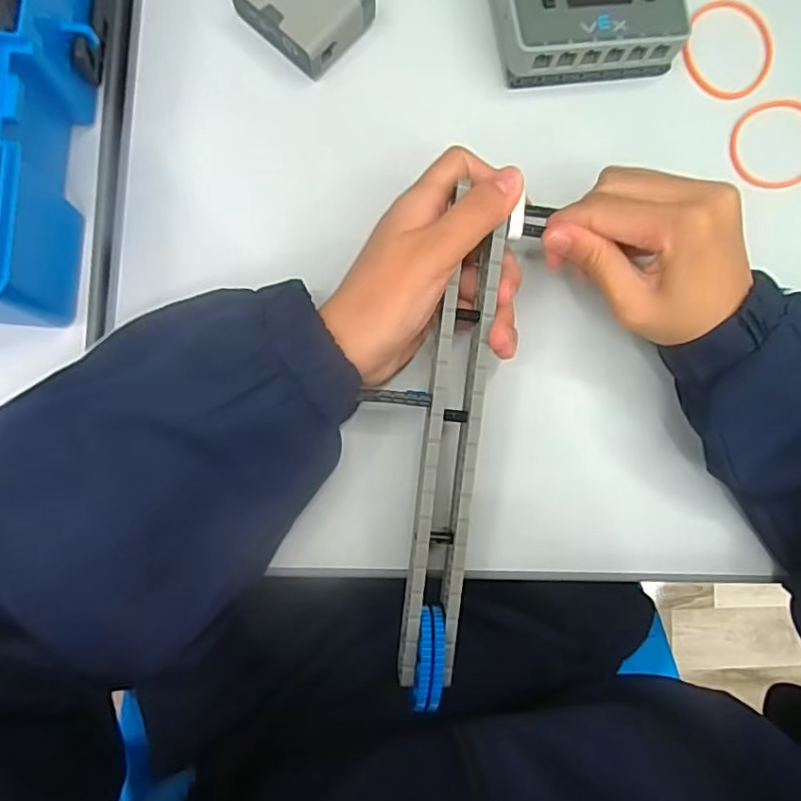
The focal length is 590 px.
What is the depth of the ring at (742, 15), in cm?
36.2
